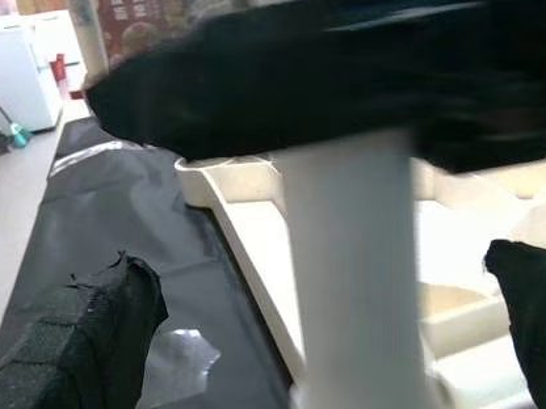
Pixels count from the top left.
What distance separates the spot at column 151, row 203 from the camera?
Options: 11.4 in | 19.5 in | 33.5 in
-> 19.5 in
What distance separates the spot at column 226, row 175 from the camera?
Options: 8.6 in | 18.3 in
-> 18.3 in
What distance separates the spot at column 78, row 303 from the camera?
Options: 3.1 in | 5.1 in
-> 3.1 in
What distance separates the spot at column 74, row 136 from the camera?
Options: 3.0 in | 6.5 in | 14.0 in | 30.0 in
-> 30.0 in
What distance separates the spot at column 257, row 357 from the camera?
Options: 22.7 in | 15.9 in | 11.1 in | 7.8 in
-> 11.1 in
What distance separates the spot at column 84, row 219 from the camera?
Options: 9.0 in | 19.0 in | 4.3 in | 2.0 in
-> 19.0 in
